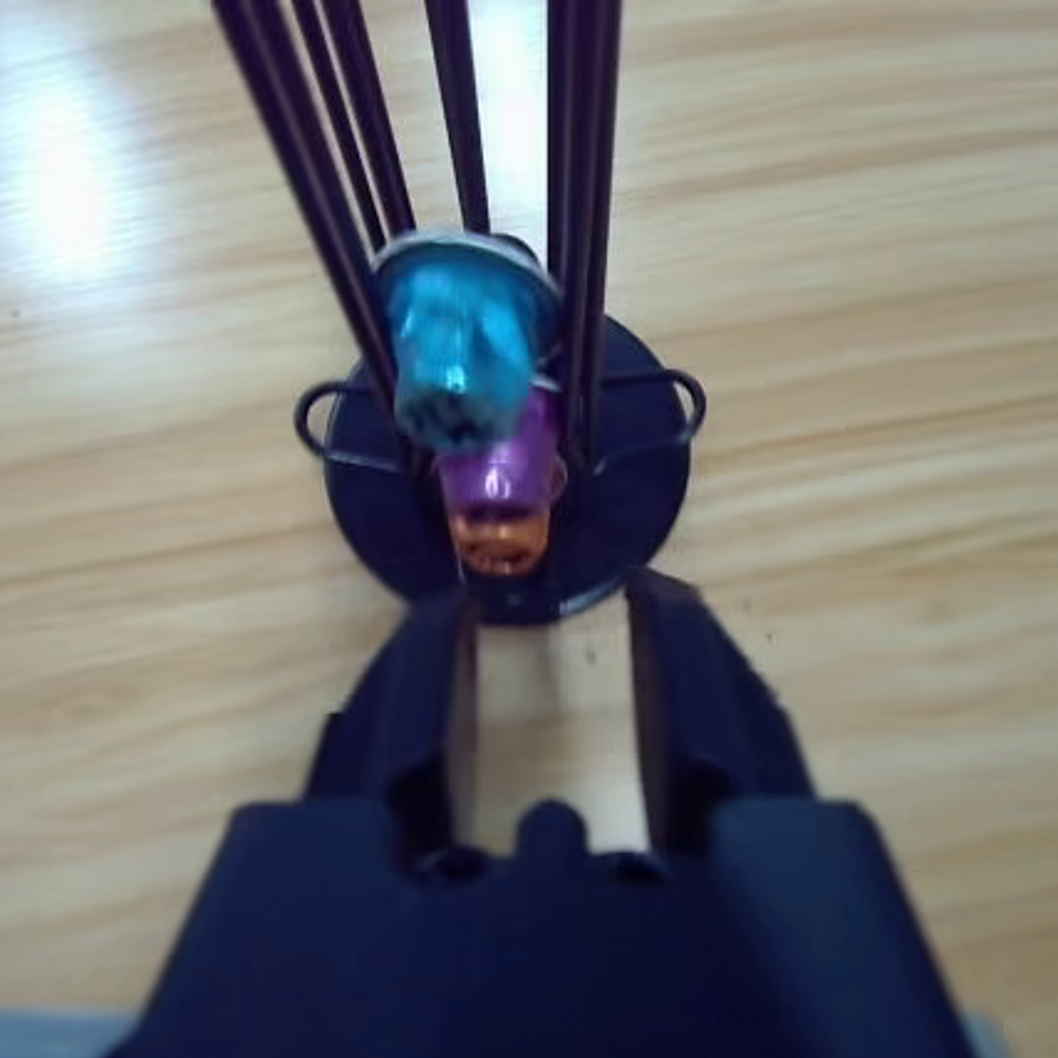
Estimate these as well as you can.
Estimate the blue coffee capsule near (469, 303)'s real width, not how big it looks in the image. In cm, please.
The estimated width of the blue coffee capsule near (469, 303) is 2.9 centimetres.
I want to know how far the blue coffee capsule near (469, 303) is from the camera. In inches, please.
The blue coffee capsule near (469, 303) has a depth from the camera of 4.8 inches.
